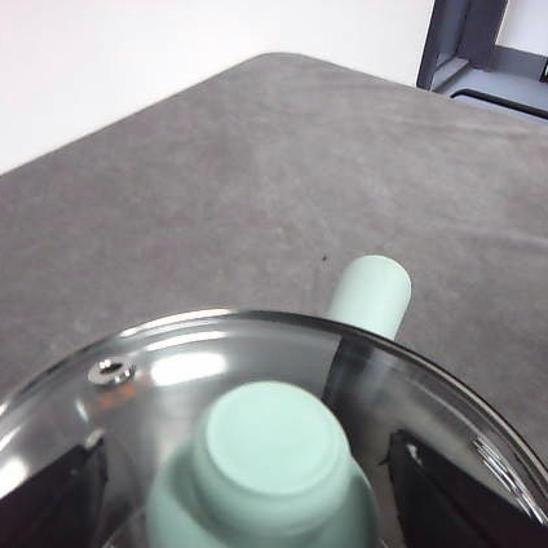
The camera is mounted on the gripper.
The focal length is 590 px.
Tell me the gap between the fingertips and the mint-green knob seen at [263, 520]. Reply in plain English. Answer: 19 millimeters from the fingertips.
